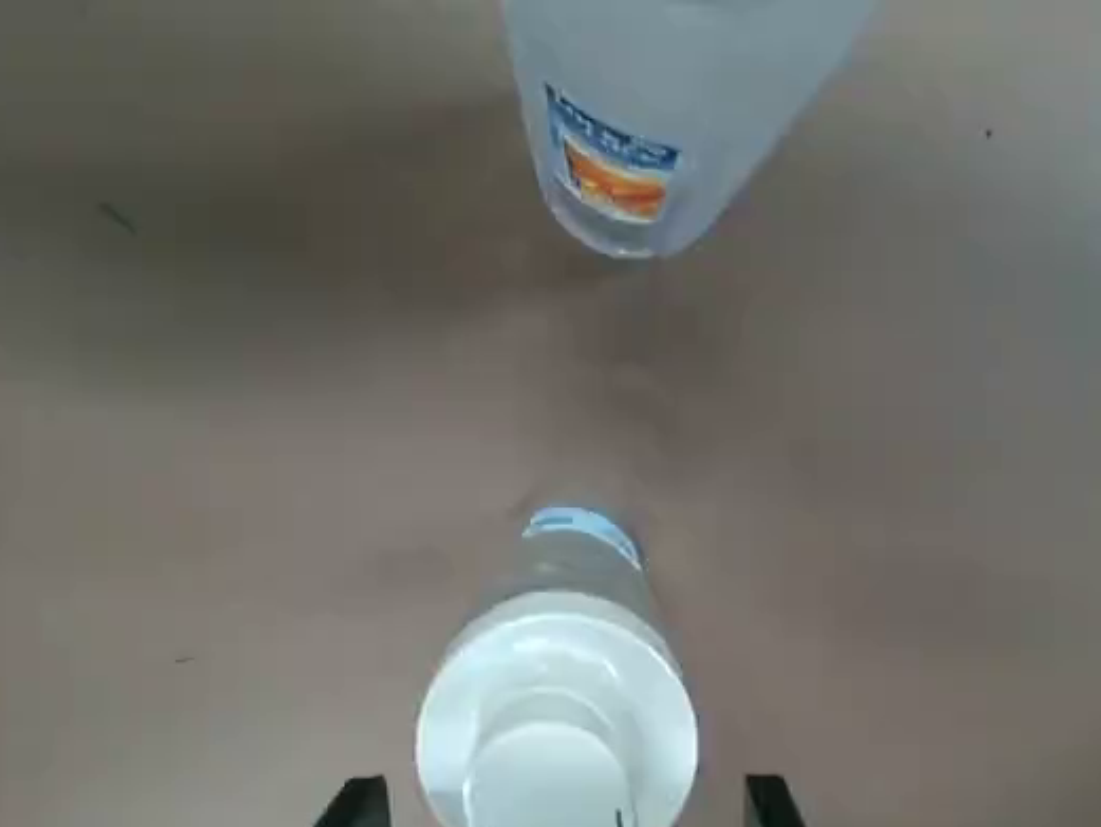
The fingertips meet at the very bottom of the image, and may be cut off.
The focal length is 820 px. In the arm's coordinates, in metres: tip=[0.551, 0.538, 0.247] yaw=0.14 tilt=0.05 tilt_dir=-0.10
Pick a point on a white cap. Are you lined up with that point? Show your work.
White cap: pixel (556, 724)
Where the gripper would land: (572, 798)
Gap right in the picture ≈ -0.002 m
Gap up in the picture ≈ 0.021 m
Picture right, in the arm's axes = (cos(yaw), sin(yaw)) = (cos(0.14), sin(0.14)) = (0.990, 0.140)
Picture up, in the arm's axes = (-sin(yaw), cos(yaw)) = (-0.140, 0.990)
Move = gap right * picture right + gap up * picture up = -0.002 * (0.990, 0.140) + 0.021 * (-0.140, 0.990) = (-0.005, 0.021) m
Target = tip + move = (0.551, 0.538) + (-0.005, 0.021) = (0.546, 0.559) m
Distance to move = sqrt((-0.005)^2 + 0.021^2) = 0.022 m
Lined up (within 0.02 m)? 0.022 >= 0.02, so no
